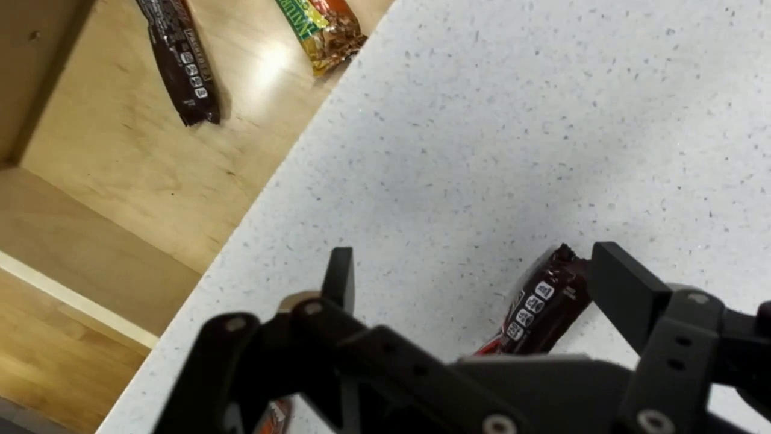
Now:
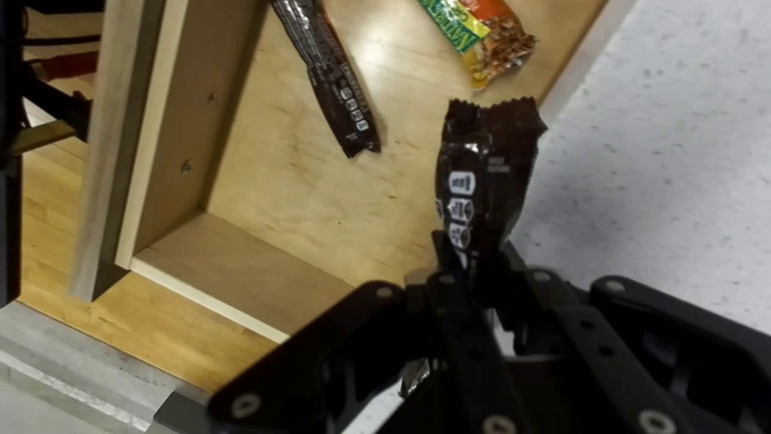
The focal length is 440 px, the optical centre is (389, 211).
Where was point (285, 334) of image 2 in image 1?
[86, 298]
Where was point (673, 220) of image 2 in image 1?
[430, 188]
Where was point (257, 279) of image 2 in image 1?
[66, 241]
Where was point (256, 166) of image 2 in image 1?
[85, 123]
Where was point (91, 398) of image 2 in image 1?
out of view
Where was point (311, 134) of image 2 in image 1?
[150, 97]
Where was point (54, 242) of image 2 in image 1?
out of view
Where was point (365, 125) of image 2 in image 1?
[204, 93]
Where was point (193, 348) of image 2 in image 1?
[12, 355]
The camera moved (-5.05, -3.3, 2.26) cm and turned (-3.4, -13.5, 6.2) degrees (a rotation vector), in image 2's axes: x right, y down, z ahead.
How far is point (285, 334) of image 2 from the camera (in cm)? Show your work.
In image 1: (86, 298)
Lens distortion: small
Corrected for the turn = (86, 298) rotated by (3.4, 13.5, -6.2) degrees = (230, 286)
Shift in x = 230 − 285 = -55 px
Pixels from centre = 230 − 389 = -159 px
Depth = (focal length × move right − pixels from centre × move ahead) ÷ shift = (440 × (-5.05) − (-159) × 2.26) ÷ (-55) = (-2222 − (-359.34)) ÷ (-55) = -1862.66 ÷ (-55) = 33.9 cm
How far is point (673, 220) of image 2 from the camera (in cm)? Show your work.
In image 1: (430, 188)
Lens distortion: small
Corrected for the turn = (430, 188) rotated by (3.4, 13.5, -6.2) degrees = (535, 149)
Shift in x = 535 − 673 = -138 px
Pixels from centre = 535 − 389 = 146 px
Depth = (focal length × move right − pixels from centre × move ahead) ÷ shift = (440 × (-5.05) − 146 × 2.26) ÷ (-138) = (-2222 − 329.96) ÷ (-138) = -2551.96 ÷ (-138) = 18.5 cm
